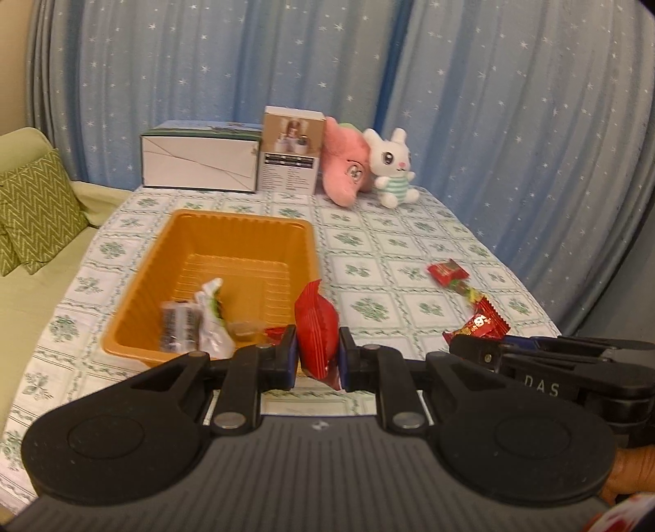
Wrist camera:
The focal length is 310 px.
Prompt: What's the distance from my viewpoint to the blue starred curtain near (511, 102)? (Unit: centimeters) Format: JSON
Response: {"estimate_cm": 76.2}

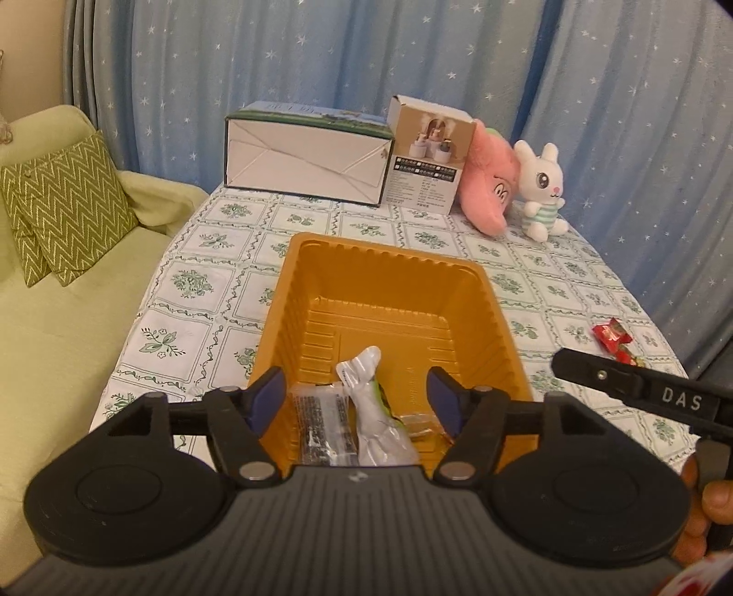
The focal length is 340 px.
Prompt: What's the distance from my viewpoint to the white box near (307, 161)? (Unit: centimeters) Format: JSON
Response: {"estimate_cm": 52.9}

